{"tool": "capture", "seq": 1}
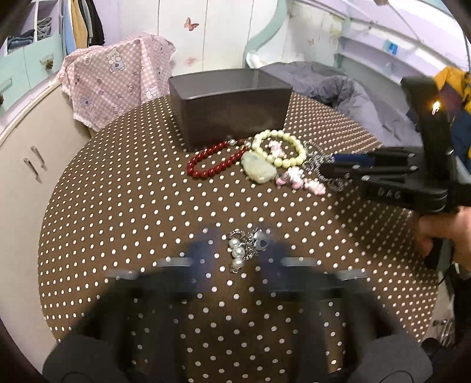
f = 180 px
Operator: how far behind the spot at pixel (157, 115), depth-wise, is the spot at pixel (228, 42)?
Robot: Roughly 99.3 cm.
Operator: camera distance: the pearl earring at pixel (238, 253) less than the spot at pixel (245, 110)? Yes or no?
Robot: Yes.
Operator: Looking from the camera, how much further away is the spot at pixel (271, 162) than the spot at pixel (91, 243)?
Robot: Roughly 7.9 cm.
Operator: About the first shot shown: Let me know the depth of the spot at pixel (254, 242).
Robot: Roughly 13.9 cm.
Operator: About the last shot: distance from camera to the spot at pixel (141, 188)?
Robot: Roughly 16.6 cm.
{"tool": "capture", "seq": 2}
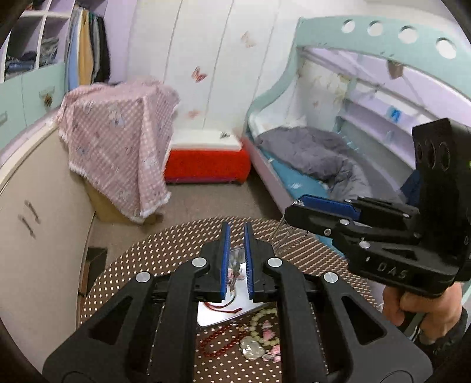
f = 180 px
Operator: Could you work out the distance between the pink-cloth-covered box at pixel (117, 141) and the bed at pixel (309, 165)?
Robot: Roughly 115.3 cm.
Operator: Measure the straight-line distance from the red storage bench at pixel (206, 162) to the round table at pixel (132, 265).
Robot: Roughly 117.6 cm.
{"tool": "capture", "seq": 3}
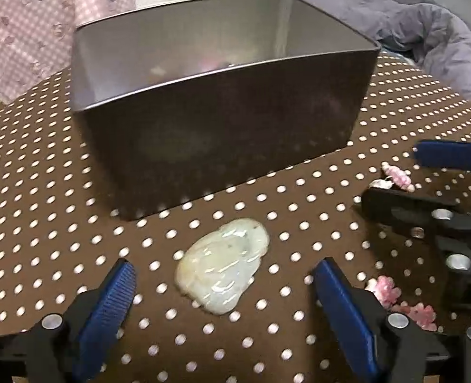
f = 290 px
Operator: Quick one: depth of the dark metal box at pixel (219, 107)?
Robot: Roughly 10.7 cm.
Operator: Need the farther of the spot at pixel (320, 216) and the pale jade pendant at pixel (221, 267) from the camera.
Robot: The spot at pixel (320, 216).
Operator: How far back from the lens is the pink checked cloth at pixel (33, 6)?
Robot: Roughly 54.9 cm.
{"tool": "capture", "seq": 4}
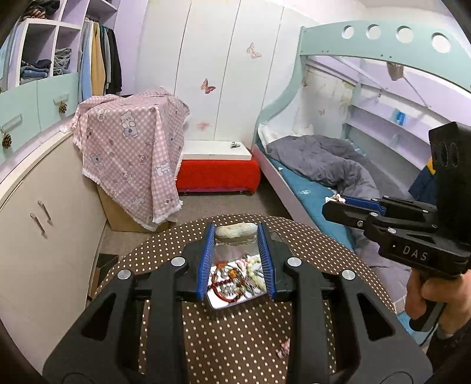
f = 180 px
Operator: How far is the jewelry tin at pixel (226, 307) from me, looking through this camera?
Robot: Roughly 17.7 cm.
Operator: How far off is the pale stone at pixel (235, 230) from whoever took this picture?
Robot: Roughly 11.9 cm.
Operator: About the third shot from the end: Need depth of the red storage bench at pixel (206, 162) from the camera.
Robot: Roughly 138.8 cm.
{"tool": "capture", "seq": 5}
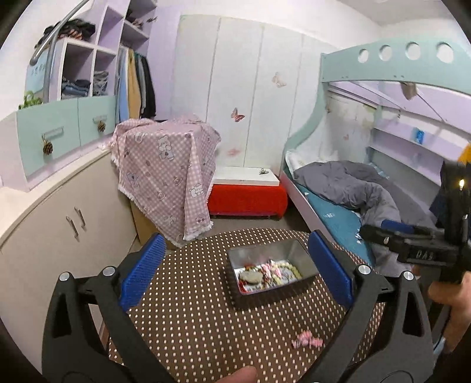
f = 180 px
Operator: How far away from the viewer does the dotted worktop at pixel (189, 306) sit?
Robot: Roughly 24.5 cm.
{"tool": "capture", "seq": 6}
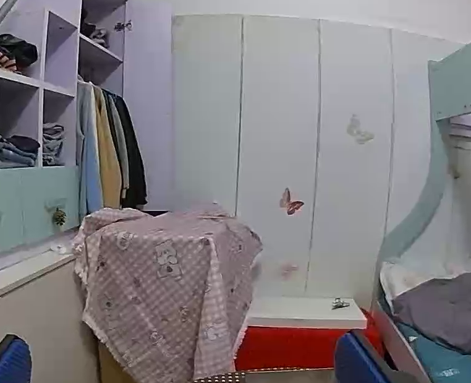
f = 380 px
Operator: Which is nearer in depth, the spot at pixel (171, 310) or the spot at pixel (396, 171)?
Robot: The spot at pixel (171, 310).
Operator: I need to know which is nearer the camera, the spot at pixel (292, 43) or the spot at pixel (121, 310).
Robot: The spot at pixel (121, 310).
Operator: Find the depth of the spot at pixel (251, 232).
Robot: Roughly 176.5 cm.
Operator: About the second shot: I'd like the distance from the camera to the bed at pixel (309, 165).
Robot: Roughly 116.5 cm.
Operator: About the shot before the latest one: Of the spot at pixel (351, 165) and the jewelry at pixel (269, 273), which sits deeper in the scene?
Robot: The spot at pixel (351, 165).
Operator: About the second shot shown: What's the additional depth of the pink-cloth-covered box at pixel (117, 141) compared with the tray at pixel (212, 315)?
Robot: Roughly 49.5 cm.
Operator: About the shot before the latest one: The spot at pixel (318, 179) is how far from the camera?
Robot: Roughly 133.8 cm.
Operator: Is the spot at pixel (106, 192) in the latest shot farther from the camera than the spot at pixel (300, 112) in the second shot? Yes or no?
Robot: No.
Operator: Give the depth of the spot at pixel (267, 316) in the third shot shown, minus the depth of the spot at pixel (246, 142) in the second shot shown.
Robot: -150.7 cm.
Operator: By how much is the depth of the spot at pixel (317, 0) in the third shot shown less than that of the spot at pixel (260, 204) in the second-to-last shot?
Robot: 51.2 cm.
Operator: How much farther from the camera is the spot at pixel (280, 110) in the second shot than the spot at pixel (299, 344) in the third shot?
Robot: 153.9 cm.
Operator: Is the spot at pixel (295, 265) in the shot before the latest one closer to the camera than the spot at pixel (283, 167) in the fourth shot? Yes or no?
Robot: Yes.
